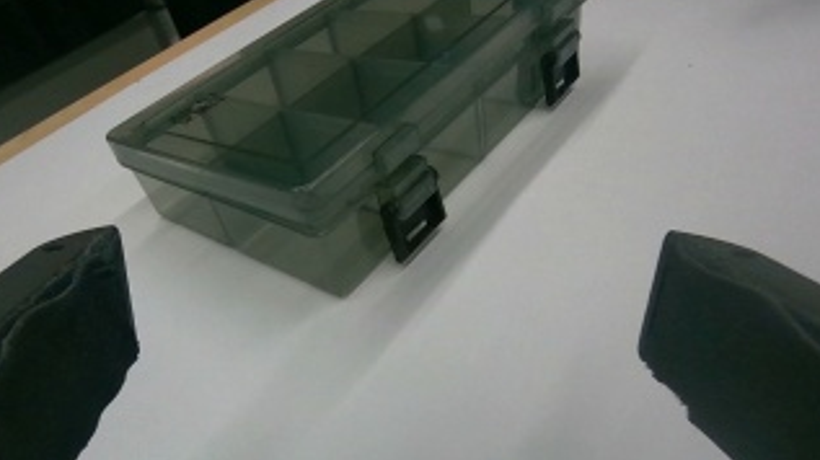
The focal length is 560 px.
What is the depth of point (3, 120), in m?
1.54
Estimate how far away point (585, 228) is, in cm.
20.2
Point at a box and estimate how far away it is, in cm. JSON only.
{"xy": [272, 187], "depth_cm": 18.0}
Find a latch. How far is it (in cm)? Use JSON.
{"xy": [410, 195], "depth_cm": 19.6}
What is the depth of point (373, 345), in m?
0.18
